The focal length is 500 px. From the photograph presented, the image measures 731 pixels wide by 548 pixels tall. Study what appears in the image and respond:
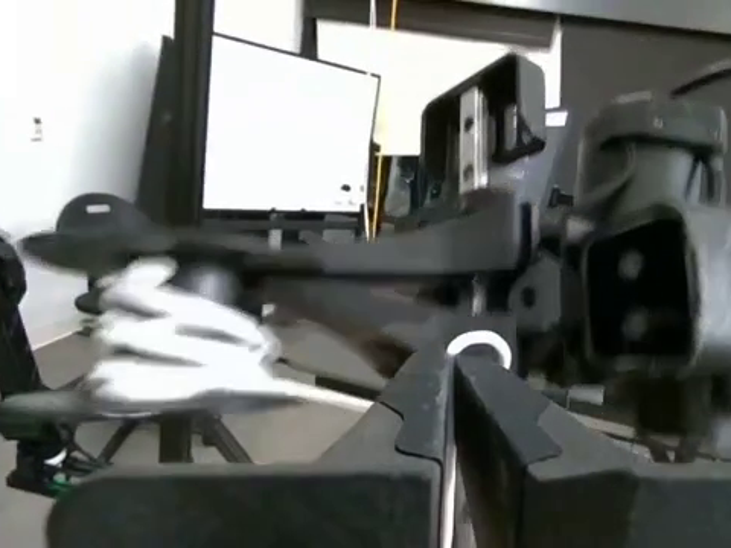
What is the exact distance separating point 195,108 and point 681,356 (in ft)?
1.984

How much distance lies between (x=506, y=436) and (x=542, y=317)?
0.109 metres

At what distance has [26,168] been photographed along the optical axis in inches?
99.99

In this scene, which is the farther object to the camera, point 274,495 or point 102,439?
point 102,439

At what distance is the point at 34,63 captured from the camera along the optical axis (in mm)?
2467

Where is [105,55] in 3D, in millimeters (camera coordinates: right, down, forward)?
(-1383, -1170, 2727)

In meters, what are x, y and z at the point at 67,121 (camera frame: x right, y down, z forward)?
(-1.529, -0.789, 2.643)

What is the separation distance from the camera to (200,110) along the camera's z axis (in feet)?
2.020

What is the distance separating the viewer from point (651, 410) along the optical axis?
0.149 m

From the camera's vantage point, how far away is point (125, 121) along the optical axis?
290.3 cm

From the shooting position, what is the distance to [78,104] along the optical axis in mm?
2675

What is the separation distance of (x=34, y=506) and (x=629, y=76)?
3.630 meters

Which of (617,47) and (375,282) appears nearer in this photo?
(375,282)

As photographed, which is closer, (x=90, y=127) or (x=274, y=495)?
(x=274, y=495)

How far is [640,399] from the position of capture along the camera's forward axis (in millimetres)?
151

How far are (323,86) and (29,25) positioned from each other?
1427mm

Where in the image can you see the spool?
[168,329]

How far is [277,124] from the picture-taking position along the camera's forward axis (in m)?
2.845
